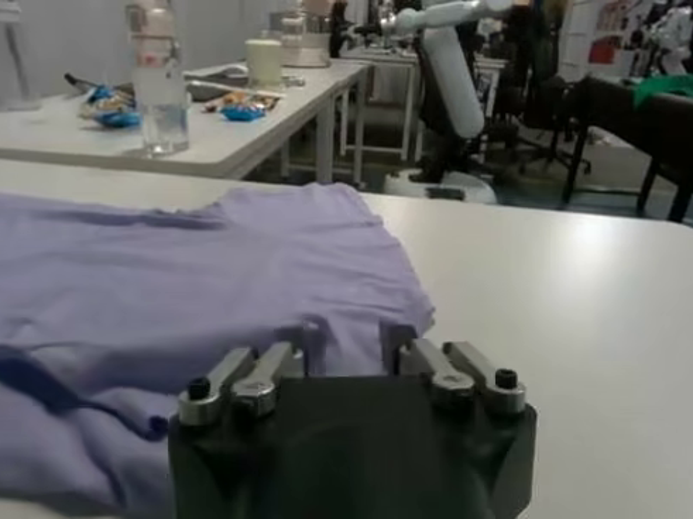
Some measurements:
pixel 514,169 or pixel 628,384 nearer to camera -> pixel 628,384
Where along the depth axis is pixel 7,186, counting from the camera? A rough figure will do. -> about 54 centimeters
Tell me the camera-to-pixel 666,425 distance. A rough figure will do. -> about 25 centimeters
